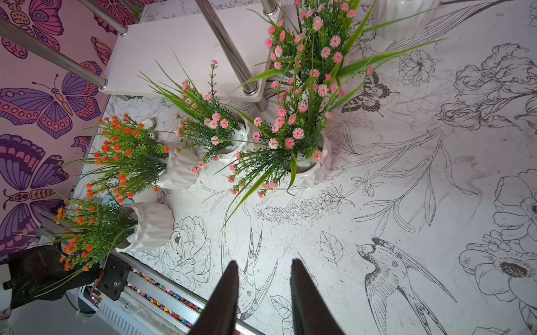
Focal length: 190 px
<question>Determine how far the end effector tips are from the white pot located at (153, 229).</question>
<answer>It measures 35.9 centimetres.</answer>
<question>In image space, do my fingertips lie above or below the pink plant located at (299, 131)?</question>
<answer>The fingertips appear below the pink plant located at (299, 131) in the image.</answer>
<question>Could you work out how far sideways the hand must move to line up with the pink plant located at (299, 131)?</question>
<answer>3.6 centimetres to the right to line up with the pink plant located at (299, 131).</answer>
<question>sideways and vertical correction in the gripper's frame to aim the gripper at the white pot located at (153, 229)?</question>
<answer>The in-plane displacement from the gripper axis to the white pot located at (153, 229) amounts to 21.9 centimetres to the left and 18.6 centimetres down.</answer>
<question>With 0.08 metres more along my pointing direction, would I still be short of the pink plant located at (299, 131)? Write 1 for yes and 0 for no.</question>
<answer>1</answer>
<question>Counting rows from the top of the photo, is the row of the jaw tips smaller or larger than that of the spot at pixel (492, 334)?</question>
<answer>The row number is smaller for the jaw tips.</answer>
